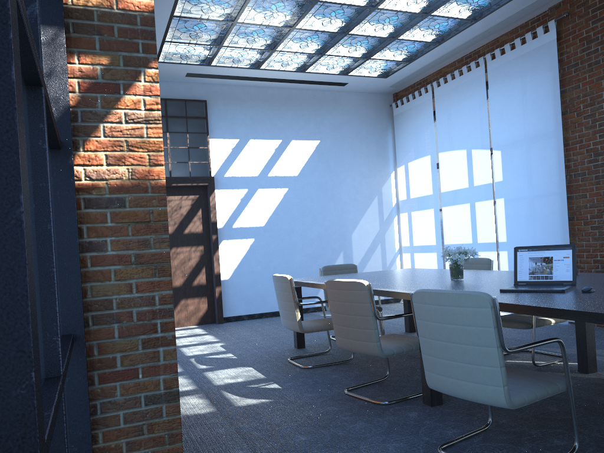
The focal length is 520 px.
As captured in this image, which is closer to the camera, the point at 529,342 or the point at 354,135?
the point at 529,342

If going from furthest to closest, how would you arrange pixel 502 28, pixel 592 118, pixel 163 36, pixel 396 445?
pixel 502 28, pixel 163 36, pixel 592 118, pixel 396 445

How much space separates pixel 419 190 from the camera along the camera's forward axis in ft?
30.5

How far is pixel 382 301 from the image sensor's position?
9.86 metres

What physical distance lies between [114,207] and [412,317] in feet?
16.3

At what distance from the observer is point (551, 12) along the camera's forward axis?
6.59 meters

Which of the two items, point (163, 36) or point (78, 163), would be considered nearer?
point (78, 163)

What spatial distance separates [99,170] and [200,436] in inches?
74.6

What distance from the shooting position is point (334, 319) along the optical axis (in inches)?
162

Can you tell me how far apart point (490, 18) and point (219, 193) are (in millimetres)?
4778

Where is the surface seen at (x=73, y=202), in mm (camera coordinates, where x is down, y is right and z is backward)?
(-194, -989, -2263)

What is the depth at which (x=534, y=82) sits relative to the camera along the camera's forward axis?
680 cm

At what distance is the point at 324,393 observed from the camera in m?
4.20

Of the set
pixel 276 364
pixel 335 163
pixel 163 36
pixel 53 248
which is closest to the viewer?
pixel 53 248

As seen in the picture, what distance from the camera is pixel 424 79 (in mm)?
9140

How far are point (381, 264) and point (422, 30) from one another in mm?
4276

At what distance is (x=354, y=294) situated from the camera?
12.5 ft

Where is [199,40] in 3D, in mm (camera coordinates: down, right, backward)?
(-2754, -1374, -6976)

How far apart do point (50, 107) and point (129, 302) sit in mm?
1012

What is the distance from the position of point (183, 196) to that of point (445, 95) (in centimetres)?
458

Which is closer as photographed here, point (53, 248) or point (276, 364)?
point (53, 248)

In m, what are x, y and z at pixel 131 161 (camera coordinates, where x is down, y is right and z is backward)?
(-0.40, -0.79, -2.43)

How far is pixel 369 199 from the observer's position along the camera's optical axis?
9.81 m
